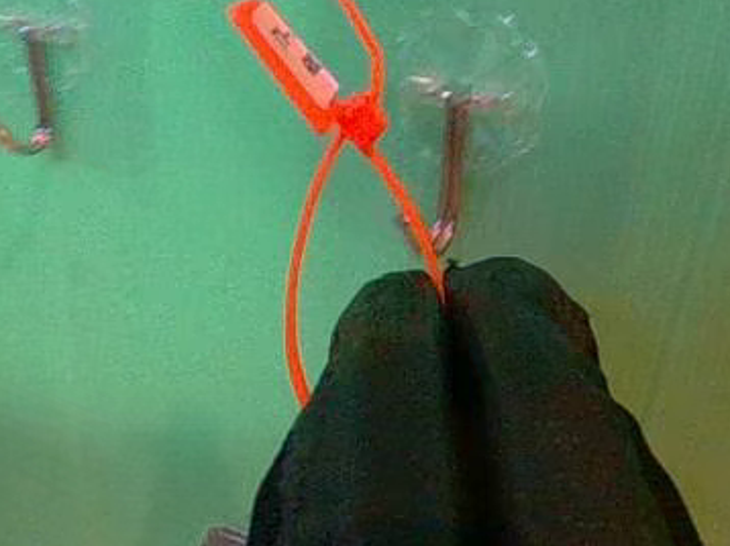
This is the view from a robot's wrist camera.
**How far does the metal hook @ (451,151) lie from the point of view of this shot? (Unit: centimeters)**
11.5 cm

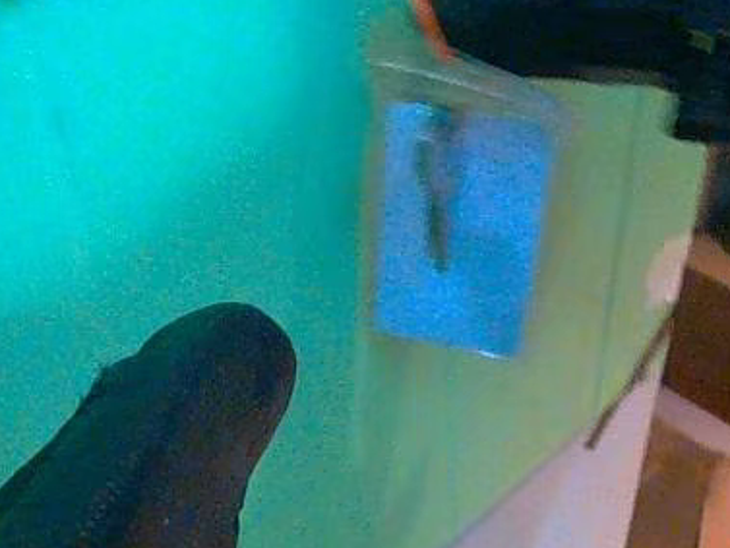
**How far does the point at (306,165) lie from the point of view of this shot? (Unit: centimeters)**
22.0 cm

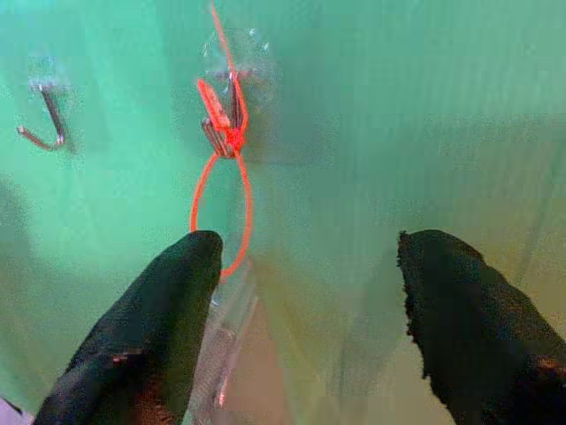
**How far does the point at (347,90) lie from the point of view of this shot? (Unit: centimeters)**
9.4 cm

